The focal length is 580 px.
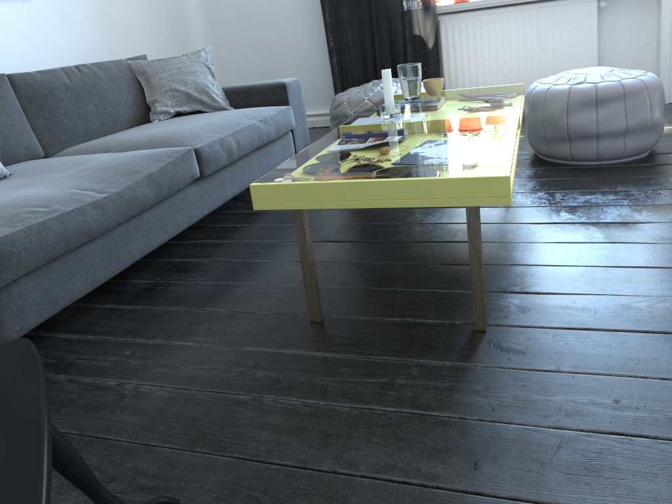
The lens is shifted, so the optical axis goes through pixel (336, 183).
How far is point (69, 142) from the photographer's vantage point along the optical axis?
2.56m

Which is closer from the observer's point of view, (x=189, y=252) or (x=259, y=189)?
(x=259, y=189)

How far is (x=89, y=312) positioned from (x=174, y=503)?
0.98m

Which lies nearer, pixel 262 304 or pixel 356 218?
pixel 262 304

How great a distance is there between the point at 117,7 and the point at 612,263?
3127 mm

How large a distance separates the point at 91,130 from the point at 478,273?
6.68ft

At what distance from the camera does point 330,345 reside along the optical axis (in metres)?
1.40

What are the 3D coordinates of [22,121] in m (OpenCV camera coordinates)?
(-1.29, -0.26, 2.38)

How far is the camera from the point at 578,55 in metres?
3.75

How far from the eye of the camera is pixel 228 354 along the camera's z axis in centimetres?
142

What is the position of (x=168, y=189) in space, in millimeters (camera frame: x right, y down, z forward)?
(-581, 24, 2012)

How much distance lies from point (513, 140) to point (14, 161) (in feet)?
21.2

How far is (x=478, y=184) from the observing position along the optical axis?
1208 millimetres

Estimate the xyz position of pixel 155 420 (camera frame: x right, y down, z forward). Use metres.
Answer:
(-0.38, 0.49, 1.20)

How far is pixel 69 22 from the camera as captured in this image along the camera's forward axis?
10.4ft

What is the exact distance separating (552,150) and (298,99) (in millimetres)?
1351

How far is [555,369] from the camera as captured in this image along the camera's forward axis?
1.20 meters

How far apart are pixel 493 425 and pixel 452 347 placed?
0.27 meters

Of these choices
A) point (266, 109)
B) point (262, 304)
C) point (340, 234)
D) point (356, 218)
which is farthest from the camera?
point (266, 109)

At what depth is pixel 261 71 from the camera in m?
4.46

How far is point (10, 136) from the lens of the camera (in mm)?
2284

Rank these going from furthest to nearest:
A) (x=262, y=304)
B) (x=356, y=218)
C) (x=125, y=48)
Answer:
(x=125, y=48) > (x=356, y=218) > (x=262, y=304)

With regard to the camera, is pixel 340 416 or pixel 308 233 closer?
pixel 340 416
